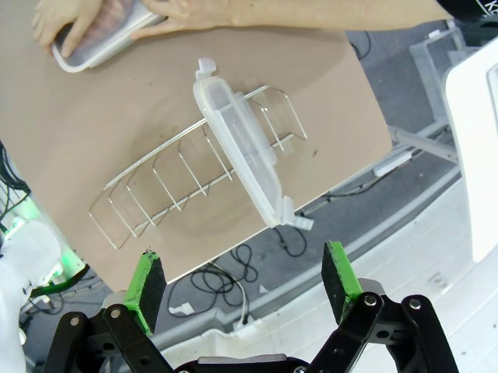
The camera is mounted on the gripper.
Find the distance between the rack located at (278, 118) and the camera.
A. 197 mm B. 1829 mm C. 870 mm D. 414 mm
D. 414 mm
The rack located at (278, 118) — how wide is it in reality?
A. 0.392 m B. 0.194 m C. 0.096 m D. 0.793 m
C. 0.096 m
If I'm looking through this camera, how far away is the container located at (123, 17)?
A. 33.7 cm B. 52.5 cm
A. 33.7 cm
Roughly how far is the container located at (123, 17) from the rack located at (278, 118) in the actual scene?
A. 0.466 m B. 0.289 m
B. 0.289 m
